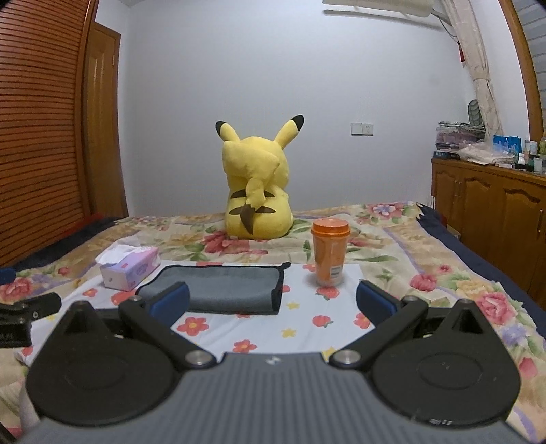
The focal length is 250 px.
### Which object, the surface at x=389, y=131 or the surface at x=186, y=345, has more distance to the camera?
the surface at x=389, y=131

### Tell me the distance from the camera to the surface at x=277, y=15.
1.47 m

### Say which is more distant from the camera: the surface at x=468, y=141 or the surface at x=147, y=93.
the surface at x=147, y=93

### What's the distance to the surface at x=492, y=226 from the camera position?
1.01 m

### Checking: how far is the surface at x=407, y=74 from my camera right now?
1.51 m

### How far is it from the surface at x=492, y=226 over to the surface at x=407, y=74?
1.29 m

